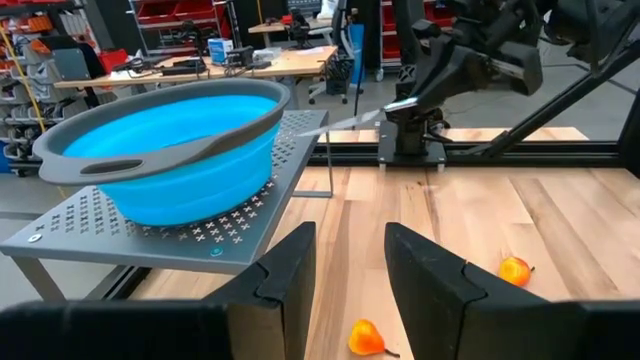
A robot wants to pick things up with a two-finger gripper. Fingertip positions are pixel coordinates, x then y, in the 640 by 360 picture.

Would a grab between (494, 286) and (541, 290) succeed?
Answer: No

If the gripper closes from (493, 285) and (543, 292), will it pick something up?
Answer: No

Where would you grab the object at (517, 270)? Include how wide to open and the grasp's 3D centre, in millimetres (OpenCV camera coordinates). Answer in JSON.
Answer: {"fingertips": [[490, 272], [536, 276]], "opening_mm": 49, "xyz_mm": [223, 107, 376]}

